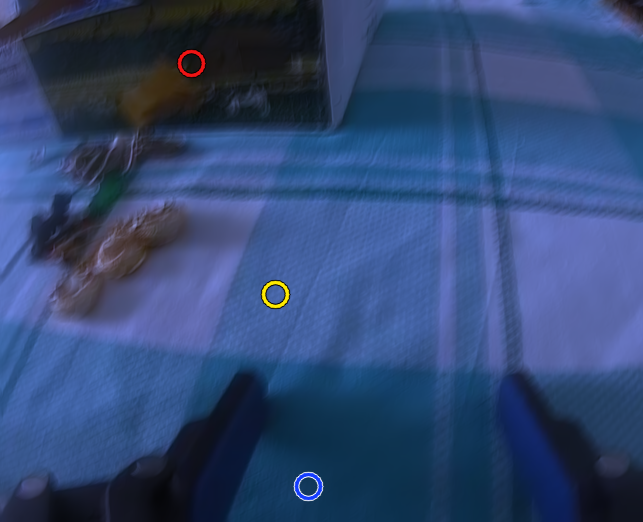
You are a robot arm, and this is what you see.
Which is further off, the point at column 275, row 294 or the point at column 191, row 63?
point at column 191, row 63
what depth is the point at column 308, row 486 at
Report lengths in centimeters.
10.6
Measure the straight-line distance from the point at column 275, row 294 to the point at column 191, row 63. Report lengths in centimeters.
12.8
